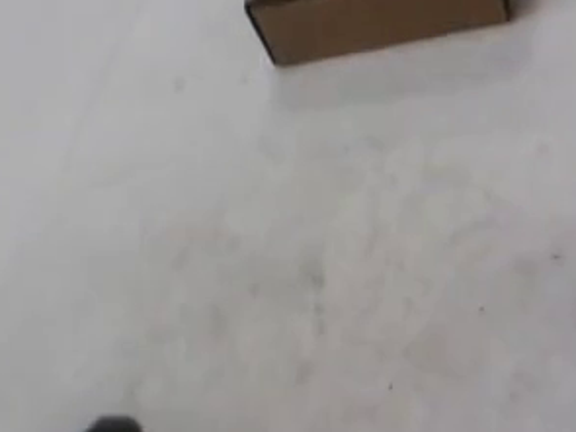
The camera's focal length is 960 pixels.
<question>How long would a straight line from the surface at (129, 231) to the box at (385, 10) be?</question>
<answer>6.1 inches</answer>
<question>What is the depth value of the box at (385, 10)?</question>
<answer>17.2 inches</answer>
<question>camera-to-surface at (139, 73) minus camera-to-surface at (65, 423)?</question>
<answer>3.4 inches</answer>
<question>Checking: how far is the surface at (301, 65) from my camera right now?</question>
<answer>18.4 inches</answer>
